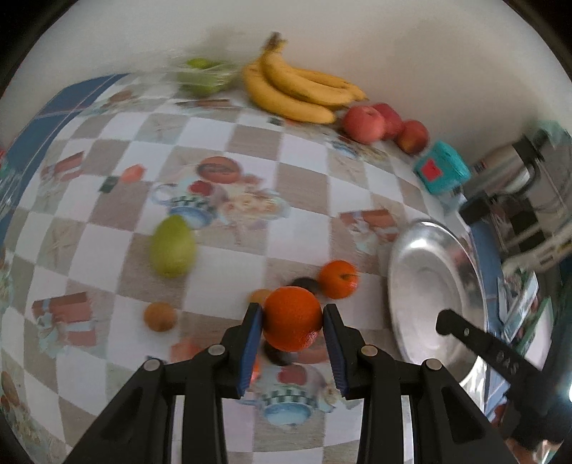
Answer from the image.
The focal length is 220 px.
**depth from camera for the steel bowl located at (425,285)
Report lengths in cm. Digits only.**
25.8

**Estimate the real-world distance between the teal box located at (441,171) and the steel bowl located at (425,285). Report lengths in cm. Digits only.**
22.0

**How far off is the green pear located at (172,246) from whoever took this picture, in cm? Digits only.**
14.8

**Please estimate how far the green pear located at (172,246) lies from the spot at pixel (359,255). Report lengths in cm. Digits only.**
18.9

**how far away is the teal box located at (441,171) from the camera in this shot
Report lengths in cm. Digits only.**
31.3

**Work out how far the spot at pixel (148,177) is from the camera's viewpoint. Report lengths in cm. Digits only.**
19.6

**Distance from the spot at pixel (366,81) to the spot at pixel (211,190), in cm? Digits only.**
39.3

